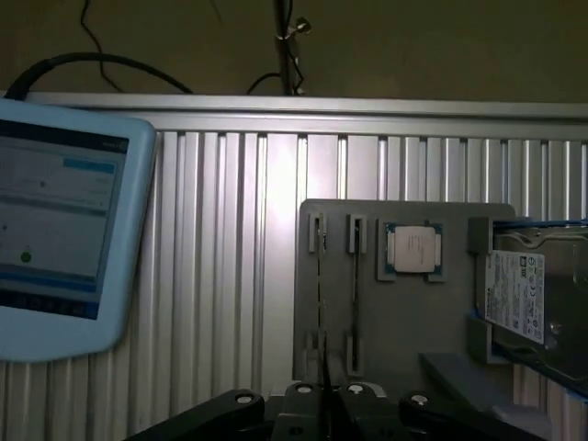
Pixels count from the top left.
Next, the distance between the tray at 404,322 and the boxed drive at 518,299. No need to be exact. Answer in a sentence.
From the tray at 404,322 to the boxed drive at 518,299 it is 10 centimeters.
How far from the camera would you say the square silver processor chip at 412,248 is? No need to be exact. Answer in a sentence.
The square silver processor chip at 412,248 lies at roughly 33 centimeters from the camera.
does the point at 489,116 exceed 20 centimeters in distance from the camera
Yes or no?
Yes.
